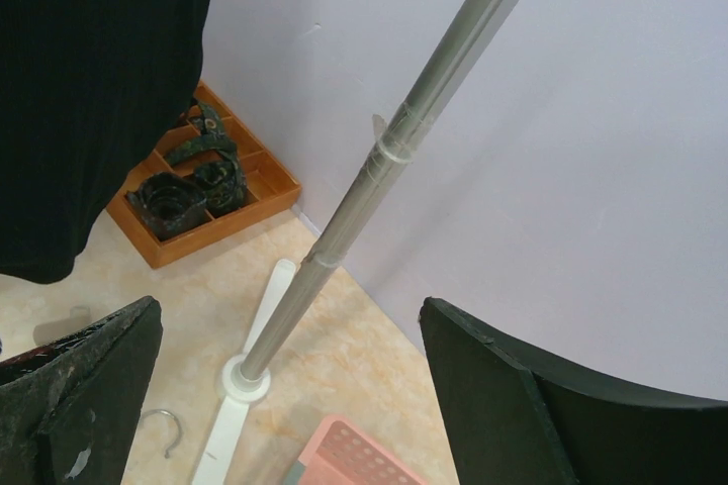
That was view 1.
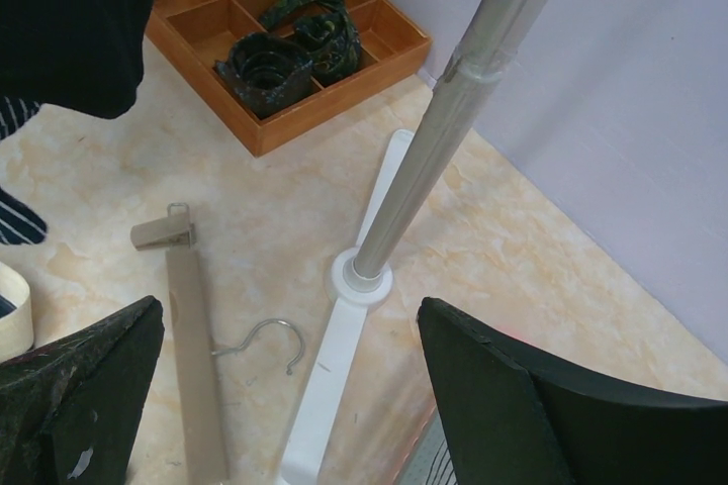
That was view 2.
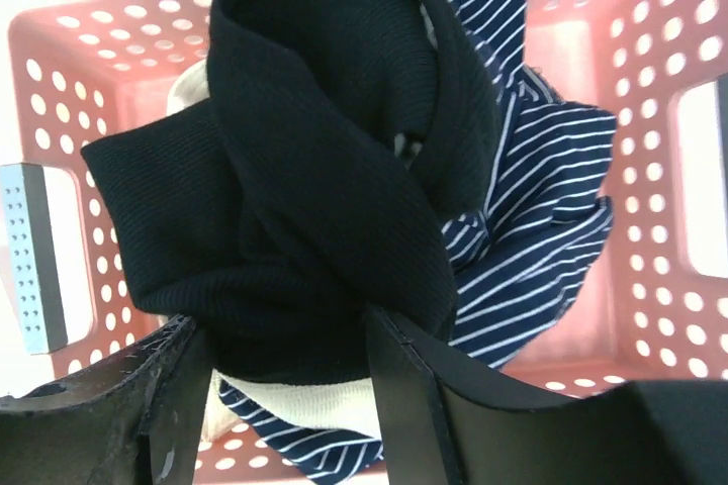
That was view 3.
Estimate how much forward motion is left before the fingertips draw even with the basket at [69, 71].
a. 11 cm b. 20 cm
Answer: a
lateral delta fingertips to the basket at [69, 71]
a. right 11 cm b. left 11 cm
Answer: b
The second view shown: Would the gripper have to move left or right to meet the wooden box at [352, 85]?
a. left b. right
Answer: b
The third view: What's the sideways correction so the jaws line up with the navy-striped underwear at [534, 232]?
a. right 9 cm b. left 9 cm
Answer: a
